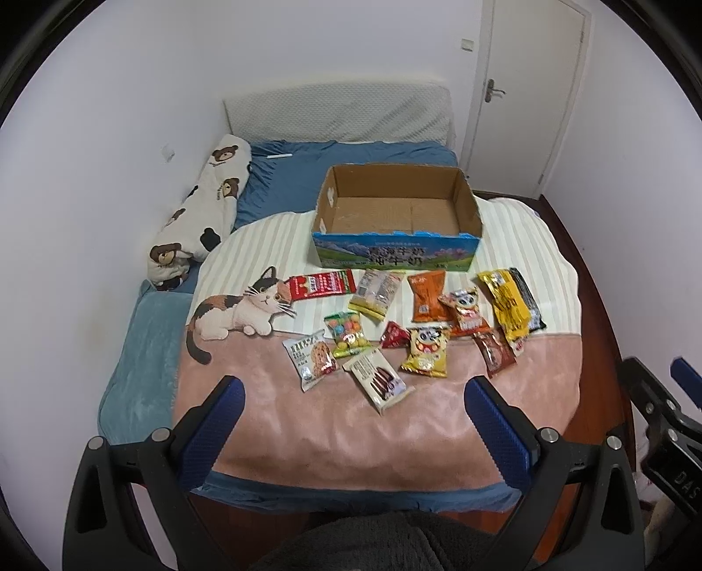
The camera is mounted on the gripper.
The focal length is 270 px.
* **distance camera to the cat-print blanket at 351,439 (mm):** 460
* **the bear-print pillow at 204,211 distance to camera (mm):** 1048
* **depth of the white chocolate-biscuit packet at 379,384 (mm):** 493
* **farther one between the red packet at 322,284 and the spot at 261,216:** spot at 261,216
